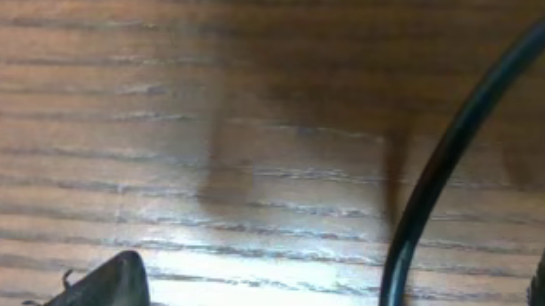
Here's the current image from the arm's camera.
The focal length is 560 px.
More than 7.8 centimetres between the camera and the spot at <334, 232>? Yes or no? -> Yes.
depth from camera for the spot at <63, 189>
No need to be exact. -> Approx. 13 centimetres.
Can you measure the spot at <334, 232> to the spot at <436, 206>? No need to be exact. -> Approx. 2 centimetres.
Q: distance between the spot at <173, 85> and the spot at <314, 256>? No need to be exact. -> Approx. 5 centimetres.
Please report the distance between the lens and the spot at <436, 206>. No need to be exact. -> Approx. 12 centimetres.
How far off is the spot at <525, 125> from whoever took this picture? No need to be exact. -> Approx. 11 centimetres.
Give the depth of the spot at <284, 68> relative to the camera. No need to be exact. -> Approx. 12 centimetres.
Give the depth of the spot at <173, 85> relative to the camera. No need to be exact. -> Approx. 12 centimetres.
